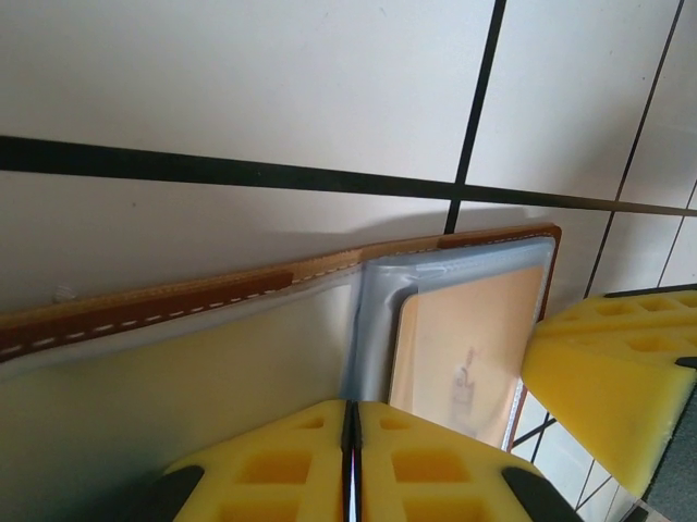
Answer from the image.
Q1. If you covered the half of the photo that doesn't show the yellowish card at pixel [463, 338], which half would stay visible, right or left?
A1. Right

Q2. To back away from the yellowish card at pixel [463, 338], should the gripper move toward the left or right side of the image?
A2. Left

